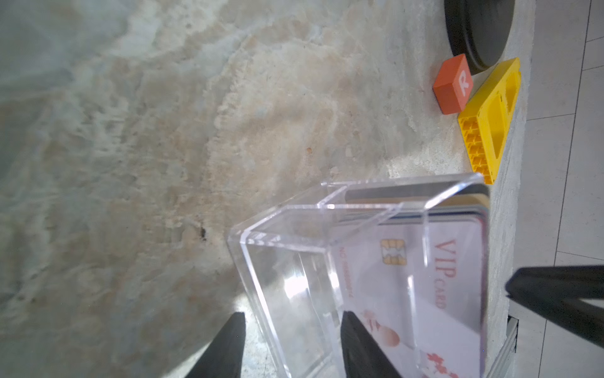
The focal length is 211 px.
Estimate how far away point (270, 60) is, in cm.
9.8
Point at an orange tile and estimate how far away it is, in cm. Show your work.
Position in the image: (452, 85)
Edge pixels: (445, 61), (460, 112)
Size in pixels = sqrt((460 - 445)**2 + (112 - 61)**2) = 53 px
Actual size ~ 4.4 cm
Depth = focal length * actual size / size in pixels = 211 * 4.4 / 53 = 17.5 cm
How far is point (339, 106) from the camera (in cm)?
12.5
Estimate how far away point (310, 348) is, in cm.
12.8
